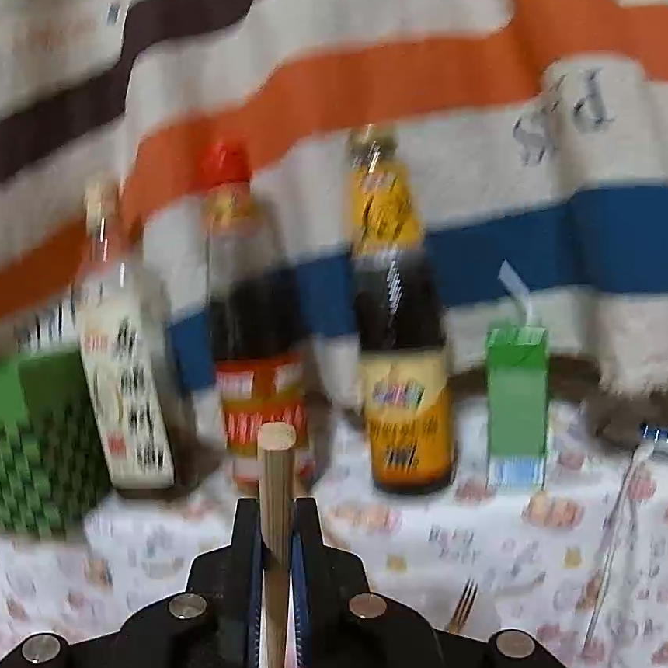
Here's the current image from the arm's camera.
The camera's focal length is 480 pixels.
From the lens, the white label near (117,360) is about 0.340 m away.
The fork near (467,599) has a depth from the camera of 0.272 m.
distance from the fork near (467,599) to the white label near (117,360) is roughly 0.297 m
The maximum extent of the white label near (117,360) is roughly 0.147 m.
